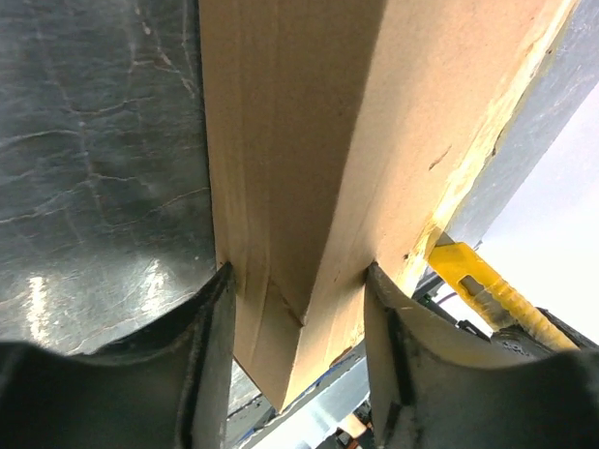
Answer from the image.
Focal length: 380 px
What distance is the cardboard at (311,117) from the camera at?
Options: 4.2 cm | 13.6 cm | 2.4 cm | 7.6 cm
7.6 cm
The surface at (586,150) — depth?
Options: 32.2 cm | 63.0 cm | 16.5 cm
63.0 cm
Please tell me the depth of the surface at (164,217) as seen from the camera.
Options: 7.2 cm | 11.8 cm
11.8 cm
